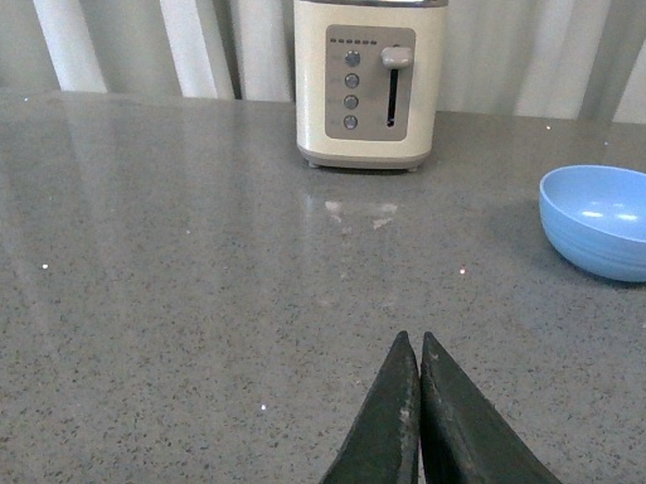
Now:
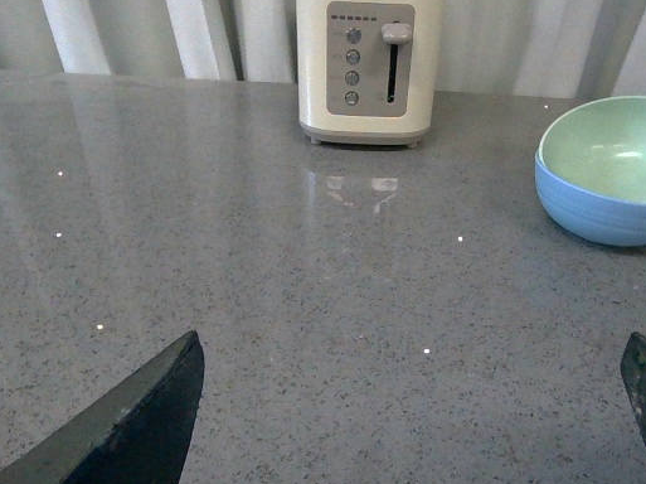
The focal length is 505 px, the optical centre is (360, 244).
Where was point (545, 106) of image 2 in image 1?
[548, 127]
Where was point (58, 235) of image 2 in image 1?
[44, 266]
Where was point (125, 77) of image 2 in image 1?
[121, 95]
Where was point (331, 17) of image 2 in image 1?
[330, 40]
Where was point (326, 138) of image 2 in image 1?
[324, 162]
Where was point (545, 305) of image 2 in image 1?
[552, 346]
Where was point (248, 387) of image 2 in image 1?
[238, 440]
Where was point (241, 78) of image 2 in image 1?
[238, 97]
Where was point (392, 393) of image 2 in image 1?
hidden
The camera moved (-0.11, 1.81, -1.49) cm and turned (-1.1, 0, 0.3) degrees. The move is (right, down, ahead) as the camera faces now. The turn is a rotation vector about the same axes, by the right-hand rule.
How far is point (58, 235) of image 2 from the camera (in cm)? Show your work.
In image 1: (44, 266)
Lens distortion: small
Without the rotation = (44, 266) rotated by (1.1, 0, -0.3) degrees = (44, 258)
Disparity in y = 258 − 235 = 23 px
Pixels from centre = 258 − 244 = 14 px
Depth = (focal length × move down − pixels from centre × move ahead) / disparity = (505 × 1.81 − 14 × (-1.49)) / 23 = (914.05 − (-20.86)) / 23 = 934.91 / 23 = 40.6 cm
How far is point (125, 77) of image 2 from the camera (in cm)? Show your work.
In image 1: (121, 95)
Lens distortion: small
Without the rotation = (121, 95) rotated by (1.1, 0, -0.3) degrees = (119, 86)
Disparity in y = 86 − 77 = 9 px, too small to triangulate
Estimated depth ≈ 77.8 cm
